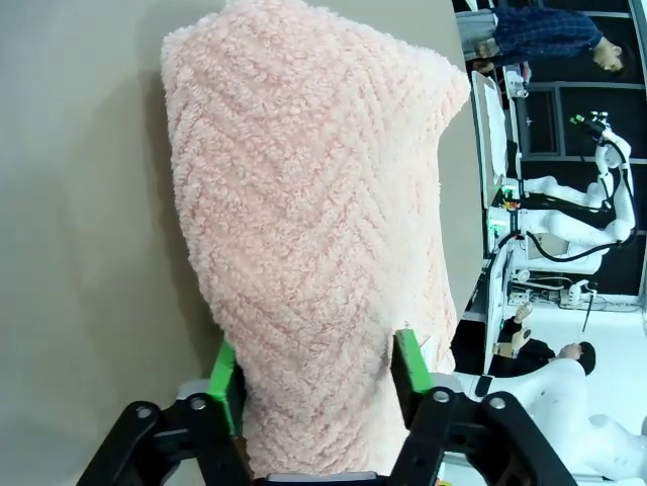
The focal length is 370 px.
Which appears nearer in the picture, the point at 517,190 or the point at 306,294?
the point at 306,294

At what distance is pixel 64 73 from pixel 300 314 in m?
0.111

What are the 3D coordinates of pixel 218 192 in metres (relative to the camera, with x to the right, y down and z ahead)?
(-0.030, -0.016, 0.102)

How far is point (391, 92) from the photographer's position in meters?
0.119

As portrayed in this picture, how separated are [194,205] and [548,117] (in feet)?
14.173

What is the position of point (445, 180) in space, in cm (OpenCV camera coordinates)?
(15.9, -8.9, 45.3)

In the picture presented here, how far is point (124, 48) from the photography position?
0.106 meters

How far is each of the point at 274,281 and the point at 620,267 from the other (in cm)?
477.2

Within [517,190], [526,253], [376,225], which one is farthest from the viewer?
[526,253]

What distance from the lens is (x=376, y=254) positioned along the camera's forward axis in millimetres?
118

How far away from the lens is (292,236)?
105 mm

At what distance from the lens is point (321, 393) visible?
0.116 m

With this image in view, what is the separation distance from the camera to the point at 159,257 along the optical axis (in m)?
0.127

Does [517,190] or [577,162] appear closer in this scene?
[517,190]

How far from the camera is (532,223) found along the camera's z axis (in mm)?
1485

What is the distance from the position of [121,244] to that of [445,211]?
0.408m

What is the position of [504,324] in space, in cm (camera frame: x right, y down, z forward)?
(121.9, 50.2, 221.3)

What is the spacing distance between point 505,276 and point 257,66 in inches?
88.50

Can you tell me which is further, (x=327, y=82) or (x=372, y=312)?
(x=372, y=312)

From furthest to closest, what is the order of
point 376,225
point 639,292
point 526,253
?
point 639,292
point 526,253
point 376,225

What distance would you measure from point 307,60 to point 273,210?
4.5 cm

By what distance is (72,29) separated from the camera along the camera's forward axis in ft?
0.285

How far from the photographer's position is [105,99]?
0.339 ft
